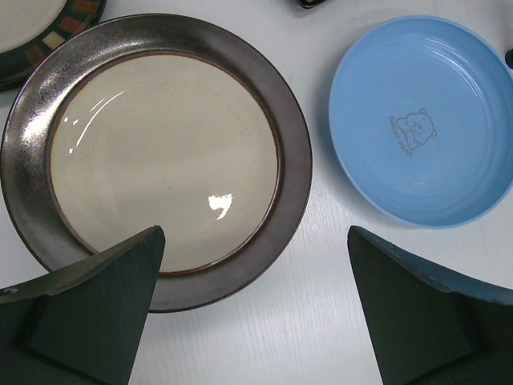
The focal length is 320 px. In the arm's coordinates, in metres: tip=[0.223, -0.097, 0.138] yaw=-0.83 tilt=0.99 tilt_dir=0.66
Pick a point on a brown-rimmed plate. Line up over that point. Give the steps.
Brown-rimmed plate: pixel (120, 43)
Where the gripper would land: (240, 231)
Error right in the picture: about -0.094 m
Error up in the picture: about 0.142 m
Picture right, in the arm's axes = (cos(yaw), sin(yaw)) = (cos(-0.83), sin(-0.83)) = (0.675, -0.738)
Picture up, in the arm's axes = (-sin(yaw), cos(yaw)) = (0.738, 0.675)
Move = error right * picture right + error up * picture up = -0.094 * (0.675, -0.738) + 0.142 * (0.738, 0.675) = (0.041, 0.165) m
Target = tip + move = (0.223, -0.097) + (0.041, 0.165) = (0.264, 0.068) m
Distance to move = sqrt(0.041^2 + 0.165^2) = 0.170 m
Lined up to begin with (within 0.02 m)? 0.170 >= 0.02, so no
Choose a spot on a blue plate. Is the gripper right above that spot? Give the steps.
Blue plate: pixel (421, 99)
Where the gripper would land: (240, 231)
Error right in the picture: about 0.179 m
Error up in the picture: about 0.129 m
Picture right, in the arm's axes = (cos(yaw), sin(yaw)) = (cos(-0.83), sin(-0.83)) = (0.675, -0.738)
Picture up, in the arm's axes = (-sin(yaw), cos(yaw)) = (0.738, 0.675)
Move = error right * picture right + error up * picture up = 0.179 * (0.675, -0.738) + 0.129 * (0.738, 0.675) = (0.216, -0.045) m
Target = tip + move = (0.223, -0.097) + (0.216, -0.045) = (0.439, -0.142) m
Distance to move = sqrt(0.216^2 + (-0.045)^2) = 0.221 m
Lined up (within 0.02 m)? 0.221 >= 0.02, so no
